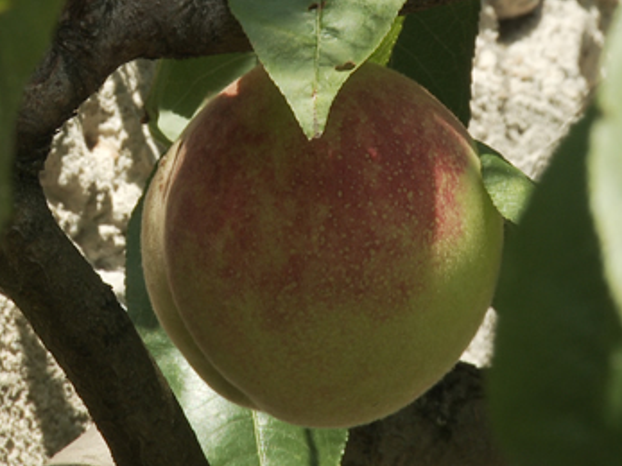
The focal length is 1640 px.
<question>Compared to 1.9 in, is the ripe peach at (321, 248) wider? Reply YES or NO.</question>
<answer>YES</answer>
